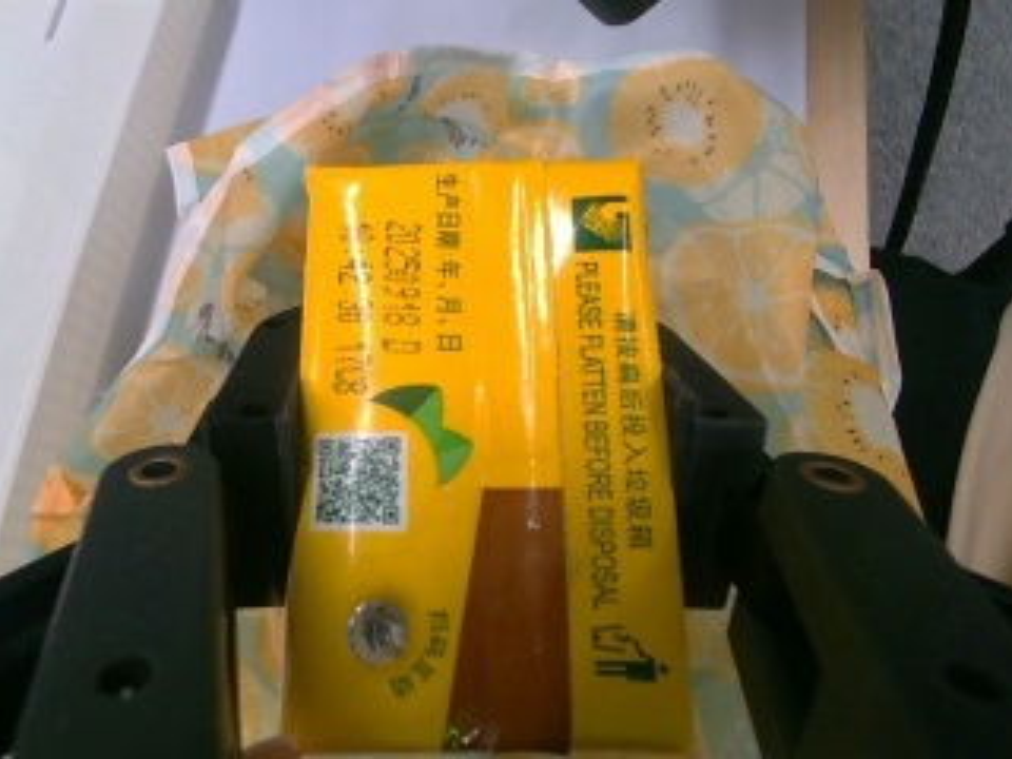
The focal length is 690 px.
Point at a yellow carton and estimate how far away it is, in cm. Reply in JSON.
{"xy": [488, 630], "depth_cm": 8.1}
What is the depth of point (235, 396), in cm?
8.6
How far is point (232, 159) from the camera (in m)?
0.171
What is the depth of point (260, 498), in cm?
8.3
